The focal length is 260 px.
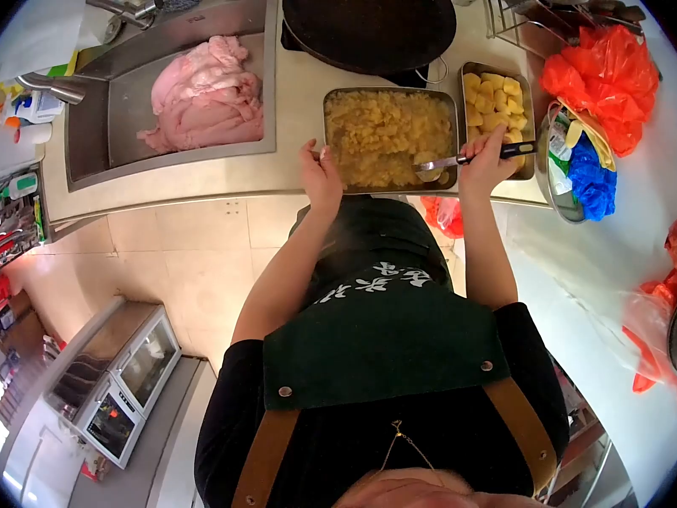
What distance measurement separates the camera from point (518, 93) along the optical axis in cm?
39.5

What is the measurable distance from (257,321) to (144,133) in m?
0.696

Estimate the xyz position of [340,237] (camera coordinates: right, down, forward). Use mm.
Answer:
(4, -31, 501)

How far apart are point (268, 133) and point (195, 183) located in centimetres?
18.5

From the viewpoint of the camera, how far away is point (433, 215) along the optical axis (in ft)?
3.625

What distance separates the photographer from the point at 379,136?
1.453 feet

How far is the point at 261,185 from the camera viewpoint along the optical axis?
19.41 inches

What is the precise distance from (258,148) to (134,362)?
1684mm

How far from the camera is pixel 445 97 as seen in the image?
41.2 cm

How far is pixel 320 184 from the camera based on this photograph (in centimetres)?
41.8

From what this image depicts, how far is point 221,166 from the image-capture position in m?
0.469

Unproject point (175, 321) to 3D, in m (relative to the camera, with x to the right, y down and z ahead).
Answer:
(-1.137, 0.470, 1.516)

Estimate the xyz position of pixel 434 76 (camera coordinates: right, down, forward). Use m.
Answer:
(0.199, -0.363, 0.415)

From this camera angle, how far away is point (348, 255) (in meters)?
0.448

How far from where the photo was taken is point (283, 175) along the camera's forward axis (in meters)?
0.488
